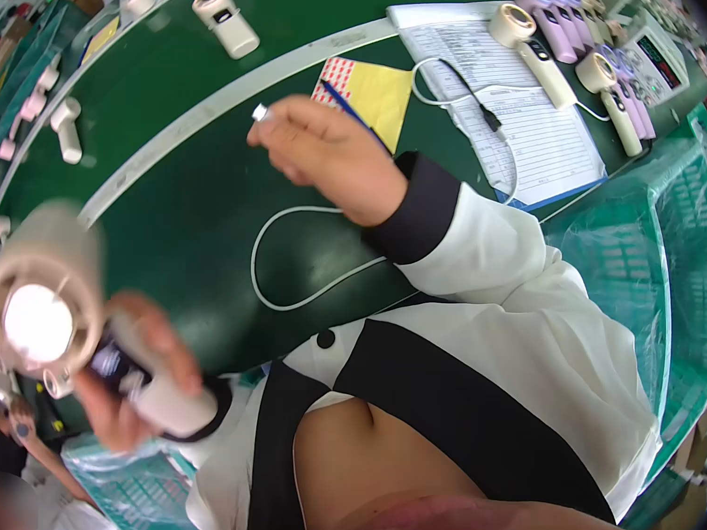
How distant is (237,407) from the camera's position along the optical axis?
240 mm

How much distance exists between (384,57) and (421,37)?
0.07 meters

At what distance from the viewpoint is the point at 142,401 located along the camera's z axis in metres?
0.12

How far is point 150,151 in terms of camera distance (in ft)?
0.98

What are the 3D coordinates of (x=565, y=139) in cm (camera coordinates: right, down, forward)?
(28.8, -16.8, 28.2)

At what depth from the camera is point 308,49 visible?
0.967 ft

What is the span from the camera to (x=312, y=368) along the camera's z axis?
0.24 meters

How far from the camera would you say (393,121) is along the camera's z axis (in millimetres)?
290

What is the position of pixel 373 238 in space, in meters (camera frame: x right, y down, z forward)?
(0.017, -0.022, 0.238)

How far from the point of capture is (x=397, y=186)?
186mm

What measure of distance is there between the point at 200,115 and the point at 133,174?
5.12 inches

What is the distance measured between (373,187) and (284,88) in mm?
229

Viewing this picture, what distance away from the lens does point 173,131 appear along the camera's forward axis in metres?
0.30

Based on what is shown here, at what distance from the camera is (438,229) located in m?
0.21

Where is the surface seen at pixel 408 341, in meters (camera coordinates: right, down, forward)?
(0.042, 0.058, 0.210)
